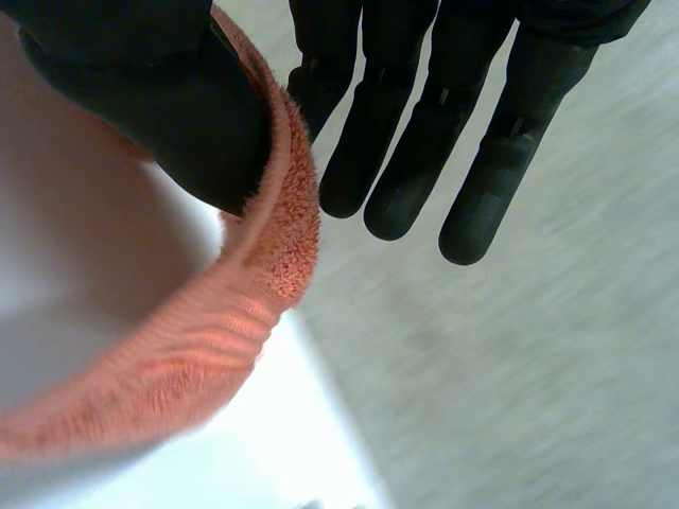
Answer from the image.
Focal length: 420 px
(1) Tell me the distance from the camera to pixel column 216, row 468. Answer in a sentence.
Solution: The distance from the camera to pixel column 216, row 468 is 30.7 cm.
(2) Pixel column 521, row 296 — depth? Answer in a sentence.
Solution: The photo places pixel column 521, row 296 at a depth of 54.6 cm.
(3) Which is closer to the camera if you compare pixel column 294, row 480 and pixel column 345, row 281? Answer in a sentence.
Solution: In the depth comparison of pixel column 294, row 480 and pixel column 345, row 281, the closer one is pixel column 294, row 480.
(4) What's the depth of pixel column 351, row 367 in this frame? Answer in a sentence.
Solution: Seen from the camera, pixel column 351, row 367 lies at a depth of 60.6 cm.
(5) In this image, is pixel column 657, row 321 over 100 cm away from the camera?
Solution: No
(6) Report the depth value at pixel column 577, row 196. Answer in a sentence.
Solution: In camera coordinates, pixel column 577, row 196 has a depth of 52.6 cm.
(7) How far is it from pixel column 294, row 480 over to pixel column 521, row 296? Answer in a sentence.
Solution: Pixel column 521, row 296 lies at a distance from pixel column 294, row 480 of about 35.8 cm.
